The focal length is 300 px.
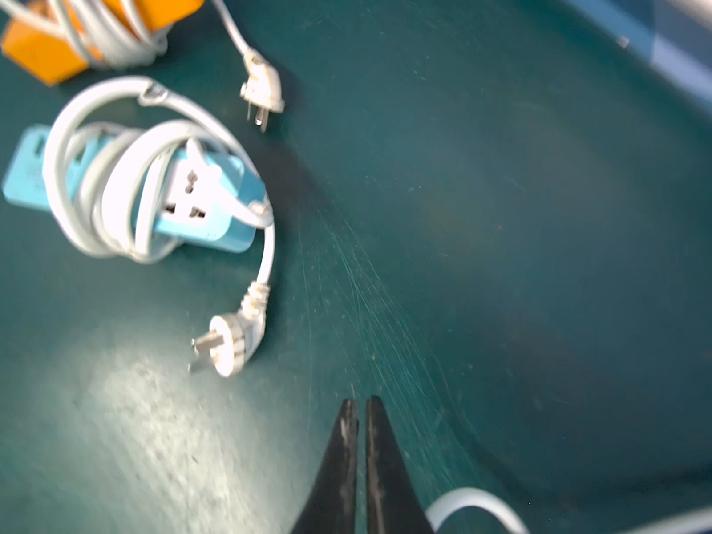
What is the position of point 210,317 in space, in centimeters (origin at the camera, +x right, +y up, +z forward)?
(-10.7, -3.4, 22.1)

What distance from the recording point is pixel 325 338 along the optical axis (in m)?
0.220

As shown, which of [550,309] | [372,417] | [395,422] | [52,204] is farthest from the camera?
[550,309]

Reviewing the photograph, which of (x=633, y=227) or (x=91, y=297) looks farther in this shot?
(x=633, y=227)

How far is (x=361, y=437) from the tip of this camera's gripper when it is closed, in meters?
0.122

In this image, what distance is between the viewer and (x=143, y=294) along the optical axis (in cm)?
22.4

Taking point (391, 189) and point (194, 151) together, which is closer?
point (194, 151)

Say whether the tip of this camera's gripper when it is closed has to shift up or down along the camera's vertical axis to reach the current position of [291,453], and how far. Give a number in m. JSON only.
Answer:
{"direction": "down", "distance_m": 0.068}

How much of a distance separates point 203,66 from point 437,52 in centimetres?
22.6

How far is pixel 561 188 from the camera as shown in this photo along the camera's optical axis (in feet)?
0.835

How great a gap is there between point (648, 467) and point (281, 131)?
0.355 metres

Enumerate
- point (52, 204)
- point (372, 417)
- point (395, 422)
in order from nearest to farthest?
point (372, 417) < point (52, 204) < point (395, 422)

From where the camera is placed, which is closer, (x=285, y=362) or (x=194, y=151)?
(x=194, y=151)

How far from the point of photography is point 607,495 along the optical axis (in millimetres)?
201

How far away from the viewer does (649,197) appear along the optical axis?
0.836 ft

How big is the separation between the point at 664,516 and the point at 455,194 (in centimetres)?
24.1

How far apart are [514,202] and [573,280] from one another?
7.2 cm

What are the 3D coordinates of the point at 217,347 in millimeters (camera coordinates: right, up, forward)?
(-89, -48, 194)

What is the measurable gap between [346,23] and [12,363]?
0.379 metres

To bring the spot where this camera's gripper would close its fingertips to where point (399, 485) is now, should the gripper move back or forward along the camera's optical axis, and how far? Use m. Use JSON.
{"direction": "back", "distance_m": 0.031}

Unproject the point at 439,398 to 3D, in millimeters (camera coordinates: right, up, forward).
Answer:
(58, -85, 213)

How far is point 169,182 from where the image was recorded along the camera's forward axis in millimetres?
181

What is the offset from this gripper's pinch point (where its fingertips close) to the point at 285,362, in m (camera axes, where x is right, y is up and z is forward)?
(-0.050, -0.016, 0.118)

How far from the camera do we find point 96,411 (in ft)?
0.671

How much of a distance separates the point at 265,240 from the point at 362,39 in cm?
21.6

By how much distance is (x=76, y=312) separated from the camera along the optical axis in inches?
8.64

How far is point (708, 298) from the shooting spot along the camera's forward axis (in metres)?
0.235
